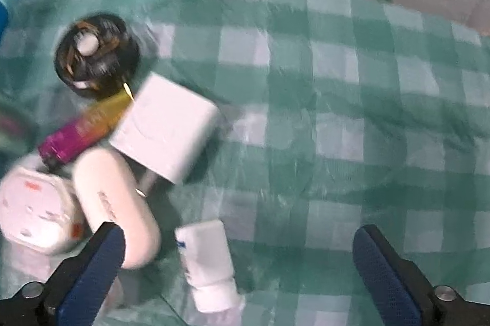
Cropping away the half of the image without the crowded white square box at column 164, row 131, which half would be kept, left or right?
left
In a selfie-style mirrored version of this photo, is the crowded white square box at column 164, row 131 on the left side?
no
